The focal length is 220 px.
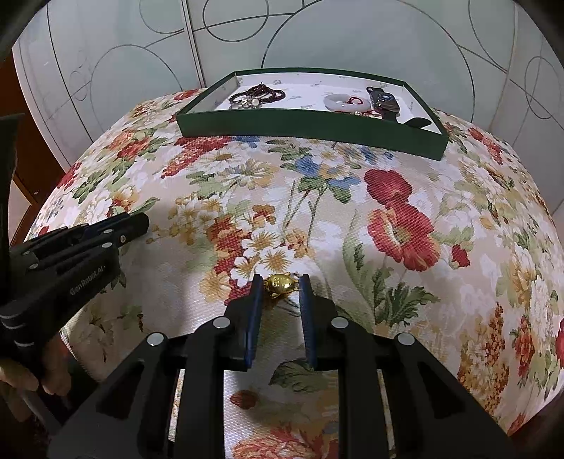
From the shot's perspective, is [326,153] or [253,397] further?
[326,153]

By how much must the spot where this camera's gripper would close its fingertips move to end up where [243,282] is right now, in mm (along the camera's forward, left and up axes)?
(4, 25, 2)

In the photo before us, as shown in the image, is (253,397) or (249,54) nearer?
(253,397)

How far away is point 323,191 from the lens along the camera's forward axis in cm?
17.4

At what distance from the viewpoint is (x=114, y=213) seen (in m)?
0.182

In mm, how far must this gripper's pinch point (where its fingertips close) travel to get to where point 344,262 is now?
43

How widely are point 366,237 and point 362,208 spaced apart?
0.090 ft

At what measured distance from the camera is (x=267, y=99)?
28.4cm

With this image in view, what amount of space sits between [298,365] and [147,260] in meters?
0.133

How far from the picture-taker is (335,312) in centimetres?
8.8

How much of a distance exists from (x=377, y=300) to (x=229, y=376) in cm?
9.8

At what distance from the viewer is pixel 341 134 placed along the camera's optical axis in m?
0.208

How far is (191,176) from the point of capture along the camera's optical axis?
7.88 inches

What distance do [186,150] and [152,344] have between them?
22.6cm

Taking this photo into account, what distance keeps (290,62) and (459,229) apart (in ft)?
1.380

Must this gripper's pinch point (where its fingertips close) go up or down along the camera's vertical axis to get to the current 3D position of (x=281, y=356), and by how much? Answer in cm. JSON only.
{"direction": "down", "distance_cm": 3.4}

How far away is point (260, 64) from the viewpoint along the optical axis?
0.365 meters

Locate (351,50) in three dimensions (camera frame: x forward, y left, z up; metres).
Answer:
(0.295, -0.135, 0.340)

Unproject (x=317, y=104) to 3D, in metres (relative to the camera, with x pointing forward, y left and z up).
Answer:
(0.276, -0.052, 0.180)

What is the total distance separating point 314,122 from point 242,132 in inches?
3.30

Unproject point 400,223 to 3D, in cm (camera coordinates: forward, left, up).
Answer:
(15.0, -9.2, 0.4)

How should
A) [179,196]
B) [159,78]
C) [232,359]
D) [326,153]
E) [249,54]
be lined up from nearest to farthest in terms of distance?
[232,359]
[179,196]
[326,153]
[249,54]
[159,78]

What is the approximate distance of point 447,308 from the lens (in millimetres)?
107

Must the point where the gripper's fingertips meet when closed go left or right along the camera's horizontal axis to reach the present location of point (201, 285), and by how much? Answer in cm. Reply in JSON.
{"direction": "left", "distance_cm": 5.4}

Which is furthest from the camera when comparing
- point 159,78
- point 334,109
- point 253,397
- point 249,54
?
point 159,78

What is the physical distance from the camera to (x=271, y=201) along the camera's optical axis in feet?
0.562

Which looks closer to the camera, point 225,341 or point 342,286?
point 225,341
